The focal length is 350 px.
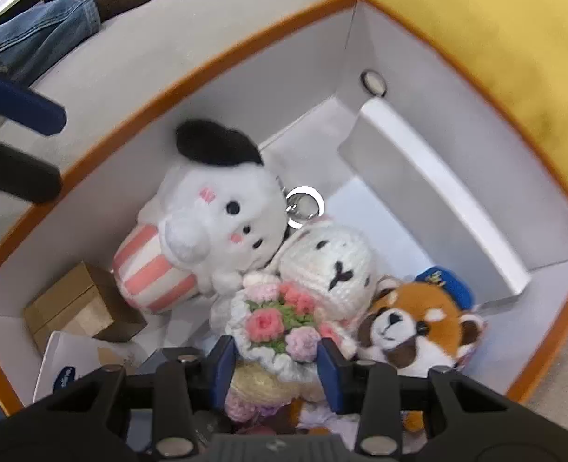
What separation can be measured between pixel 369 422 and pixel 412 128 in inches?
7.57

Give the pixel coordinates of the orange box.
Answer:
[4, 257]

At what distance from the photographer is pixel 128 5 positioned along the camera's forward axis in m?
0.35

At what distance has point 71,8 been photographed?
0.28 m

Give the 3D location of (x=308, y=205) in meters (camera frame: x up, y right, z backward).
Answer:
(0.017, 0.016, -0.230)

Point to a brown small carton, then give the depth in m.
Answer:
[74, 304], 0.166 m

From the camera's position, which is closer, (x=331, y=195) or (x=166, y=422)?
(x=166, y=422)

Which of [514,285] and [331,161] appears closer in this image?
[514,285]

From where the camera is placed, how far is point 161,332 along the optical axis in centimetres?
20.9

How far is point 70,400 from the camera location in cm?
6.3

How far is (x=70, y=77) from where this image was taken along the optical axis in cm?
31.1

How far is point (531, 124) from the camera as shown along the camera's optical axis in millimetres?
190

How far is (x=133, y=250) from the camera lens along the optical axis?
0.570ft

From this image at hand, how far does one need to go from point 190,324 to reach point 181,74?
0.23m

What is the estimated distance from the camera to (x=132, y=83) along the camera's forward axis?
0.979 feet

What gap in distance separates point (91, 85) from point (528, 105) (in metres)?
0.40

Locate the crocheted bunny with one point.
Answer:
(283, 318)

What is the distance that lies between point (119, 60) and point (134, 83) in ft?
0.17

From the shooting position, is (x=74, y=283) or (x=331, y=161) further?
(x=331, y=161)

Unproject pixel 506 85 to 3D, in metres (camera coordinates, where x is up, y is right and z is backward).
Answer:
(0.108, 0.158, -0.195)
